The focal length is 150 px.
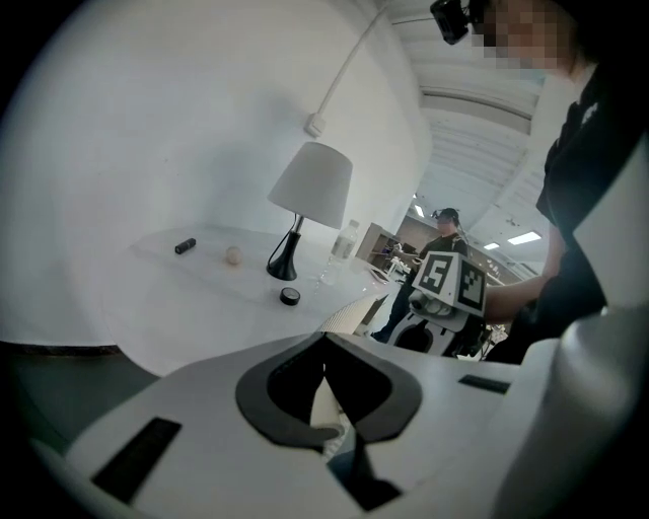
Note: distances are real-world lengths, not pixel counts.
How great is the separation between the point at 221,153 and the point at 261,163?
164 mm

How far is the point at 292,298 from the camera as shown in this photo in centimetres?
34.8

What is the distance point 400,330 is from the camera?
0.705 feet

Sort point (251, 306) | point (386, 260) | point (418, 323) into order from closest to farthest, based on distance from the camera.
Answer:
1. point (418, 323)
2. point (251, 306)
3. point (386, 260)

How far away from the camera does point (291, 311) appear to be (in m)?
0.333

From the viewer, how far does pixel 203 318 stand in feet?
0.702

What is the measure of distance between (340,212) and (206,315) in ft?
1.183

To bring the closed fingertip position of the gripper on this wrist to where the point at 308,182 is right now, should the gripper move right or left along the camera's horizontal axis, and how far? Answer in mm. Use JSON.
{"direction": "left", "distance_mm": 41}

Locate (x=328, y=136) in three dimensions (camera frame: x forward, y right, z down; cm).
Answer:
(67.1, 2.3, -64.0)

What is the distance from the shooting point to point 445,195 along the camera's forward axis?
2.906 m

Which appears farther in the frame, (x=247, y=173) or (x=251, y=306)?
(x=247, y=173)

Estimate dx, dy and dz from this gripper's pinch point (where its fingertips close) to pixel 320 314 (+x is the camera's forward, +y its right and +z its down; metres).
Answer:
(0.252, -0.015, 0.084)

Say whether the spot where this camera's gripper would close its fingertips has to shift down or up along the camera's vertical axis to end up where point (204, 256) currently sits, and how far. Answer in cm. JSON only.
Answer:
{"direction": "up", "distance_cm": 5.9}

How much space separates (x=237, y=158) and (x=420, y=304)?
0.704 meters

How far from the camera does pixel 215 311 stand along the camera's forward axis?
24.0 cm

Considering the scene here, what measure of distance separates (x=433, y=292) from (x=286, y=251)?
370 millimetres

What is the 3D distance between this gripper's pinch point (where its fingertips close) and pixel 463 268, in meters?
0.170

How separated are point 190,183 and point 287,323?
1.875 ft

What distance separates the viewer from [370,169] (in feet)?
3.399

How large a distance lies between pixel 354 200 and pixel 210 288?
1.063 meters

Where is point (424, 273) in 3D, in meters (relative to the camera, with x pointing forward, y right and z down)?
(0.203, 0.149, 0.021)

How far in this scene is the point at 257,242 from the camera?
0.590 meters

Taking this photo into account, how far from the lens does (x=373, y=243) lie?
1.402 m

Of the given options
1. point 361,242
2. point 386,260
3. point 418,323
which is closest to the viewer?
point 418,323

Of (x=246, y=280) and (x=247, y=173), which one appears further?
(x=247, y=173)

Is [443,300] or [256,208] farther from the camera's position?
[256,208]

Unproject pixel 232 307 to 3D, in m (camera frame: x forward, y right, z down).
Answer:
(0.268, -0.179, 0.096)
